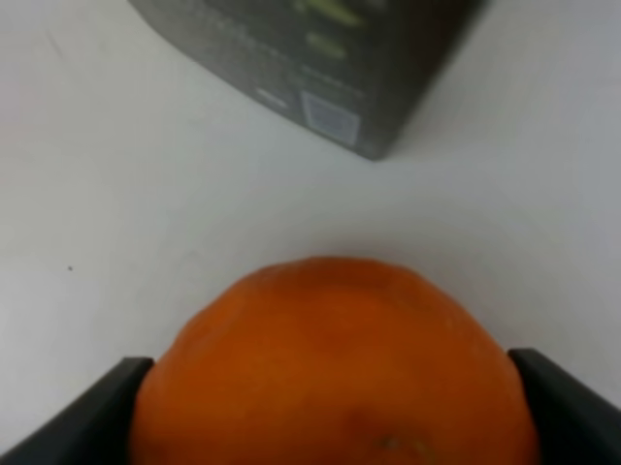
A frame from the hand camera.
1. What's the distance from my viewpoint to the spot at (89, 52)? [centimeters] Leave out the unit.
15.2
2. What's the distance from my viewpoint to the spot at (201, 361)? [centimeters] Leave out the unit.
9.0
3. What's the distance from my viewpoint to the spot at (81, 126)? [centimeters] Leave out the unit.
15.2
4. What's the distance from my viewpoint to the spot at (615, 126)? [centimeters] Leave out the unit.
15.1
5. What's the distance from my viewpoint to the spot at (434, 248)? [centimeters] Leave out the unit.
15.0
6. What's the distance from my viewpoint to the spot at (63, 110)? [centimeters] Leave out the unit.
15.2
